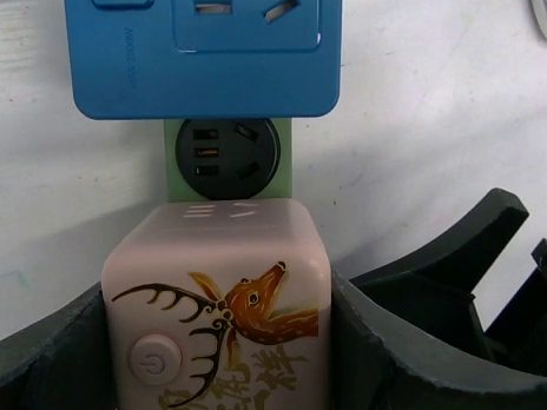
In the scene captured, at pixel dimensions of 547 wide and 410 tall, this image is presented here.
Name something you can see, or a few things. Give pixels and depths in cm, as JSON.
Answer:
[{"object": "blue strip", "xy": [204, 20], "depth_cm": 9.5}, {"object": "pink cube plug", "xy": [222, 328], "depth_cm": 11.1}]

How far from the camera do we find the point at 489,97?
0.275 meters

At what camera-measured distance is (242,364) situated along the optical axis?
113mm

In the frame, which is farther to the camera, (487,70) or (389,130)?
(487,70)

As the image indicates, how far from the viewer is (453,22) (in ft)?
0.818

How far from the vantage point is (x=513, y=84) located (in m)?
0.283

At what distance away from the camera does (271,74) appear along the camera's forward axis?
9.9cm

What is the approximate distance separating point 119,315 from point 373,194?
16.6cm

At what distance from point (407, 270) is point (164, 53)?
148 mm

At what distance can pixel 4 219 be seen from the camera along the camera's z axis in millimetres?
162

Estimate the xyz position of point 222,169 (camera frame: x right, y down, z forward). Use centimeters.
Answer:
(-1.8, -1.2, 15.9)

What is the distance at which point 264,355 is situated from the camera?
0.113 meters

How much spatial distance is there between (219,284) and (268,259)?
0.042 ft

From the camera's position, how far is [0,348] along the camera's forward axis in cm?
8.4

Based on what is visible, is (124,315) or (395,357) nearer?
(395,357)

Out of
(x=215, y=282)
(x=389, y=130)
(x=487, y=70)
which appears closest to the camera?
(x=215, y=282)

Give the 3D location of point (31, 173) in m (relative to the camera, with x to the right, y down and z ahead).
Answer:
(-0.089, -0.011, 0.164)

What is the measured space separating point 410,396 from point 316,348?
0.045 m
